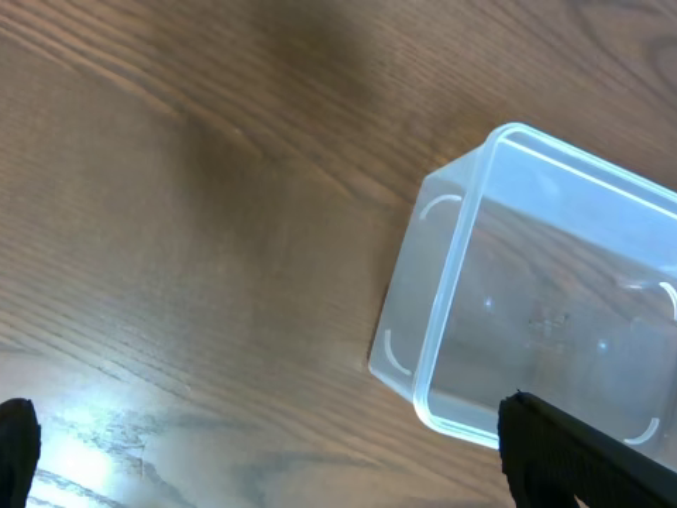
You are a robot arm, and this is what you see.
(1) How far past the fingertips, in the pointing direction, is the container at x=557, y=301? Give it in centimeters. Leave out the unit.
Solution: 25.9
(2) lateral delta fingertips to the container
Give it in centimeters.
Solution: right by 23.1
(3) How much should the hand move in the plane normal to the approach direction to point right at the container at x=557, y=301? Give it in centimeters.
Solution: right by 23.1, down by 13.3
